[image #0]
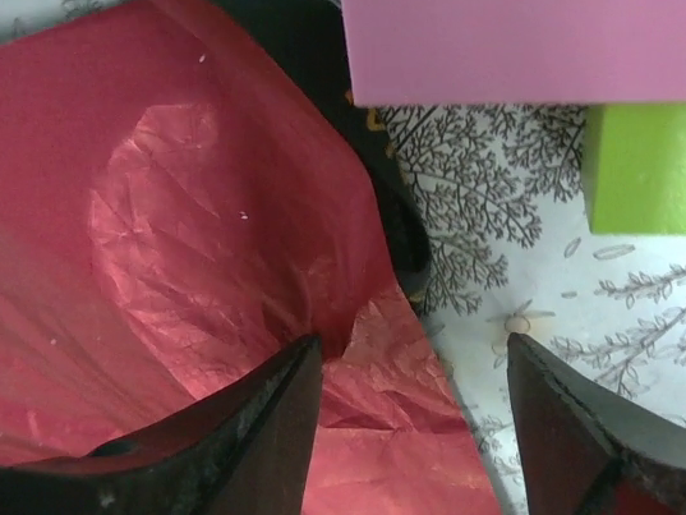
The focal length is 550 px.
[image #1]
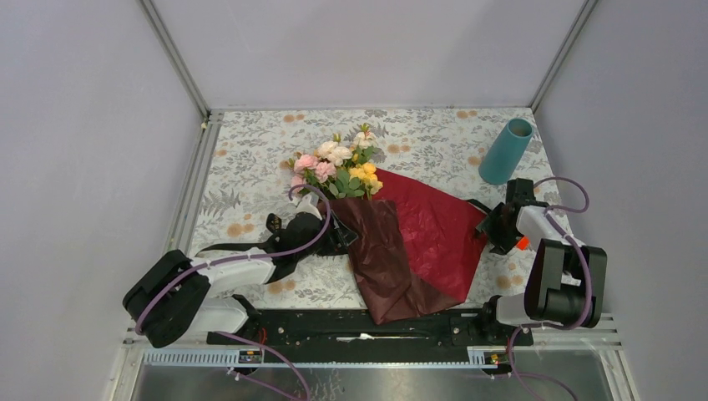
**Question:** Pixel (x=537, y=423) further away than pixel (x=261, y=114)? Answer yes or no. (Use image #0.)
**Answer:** No.

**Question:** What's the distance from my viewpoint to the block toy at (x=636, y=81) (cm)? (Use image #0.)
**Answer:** Roughly 7.4cm.

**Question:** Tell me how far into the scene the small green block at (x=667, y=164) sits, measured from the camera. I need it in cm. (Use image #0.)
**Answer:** It's roughly 8.5cm from the lens.

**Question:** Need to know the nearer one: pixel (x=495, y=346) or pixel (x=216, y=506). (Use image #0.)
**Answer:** Pixel (x=216, y=506) is nearer the lens.

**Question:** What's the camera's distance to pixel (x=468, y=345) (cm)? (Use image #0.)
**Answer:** Its depth is about 15.2cm.

